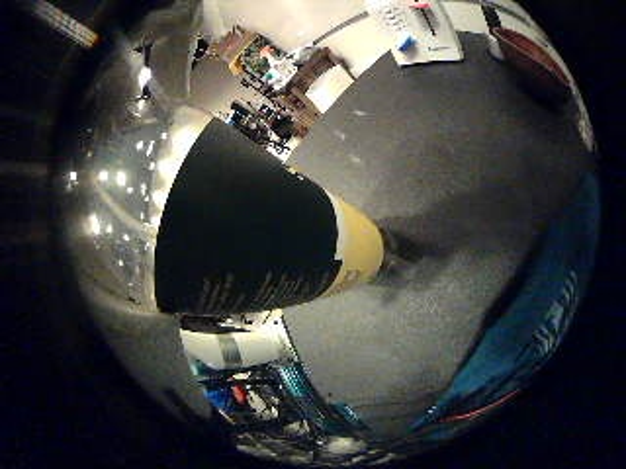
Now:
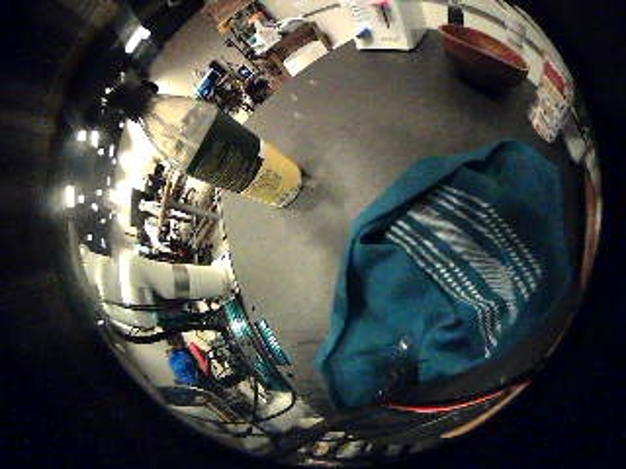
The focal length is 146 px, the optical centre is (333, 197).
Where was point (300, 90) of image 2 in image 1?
[346, 124]
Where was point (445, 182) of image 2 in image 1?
moved
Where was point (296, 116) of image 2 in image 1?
[351, 157]
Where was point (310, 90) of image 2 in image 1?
[358, 123]
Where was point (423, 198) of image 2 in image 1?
moved
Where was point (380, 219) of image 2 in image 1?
moved
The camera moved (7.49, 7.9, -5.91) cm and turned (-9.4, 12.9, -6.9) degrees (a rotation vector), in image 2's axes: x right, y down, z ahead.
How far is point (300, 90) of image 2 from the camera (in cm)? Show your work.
Match in image 1: (346, 124)
Lens distortion: too large to triangulate
Depth by eye ≈ 33.8 cm
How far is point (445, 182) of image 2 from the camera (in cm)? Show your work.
Match in image 1: it moved, so can't triangulate
Depth by eye ≈ 10.4 cm
